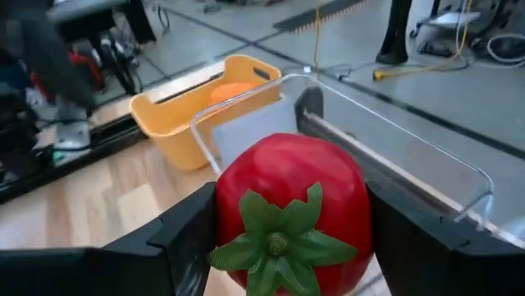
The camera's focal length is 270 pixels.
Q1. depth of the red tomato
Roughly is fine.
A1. 9 centimetres

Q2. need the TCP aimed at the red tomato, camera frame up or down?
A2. up

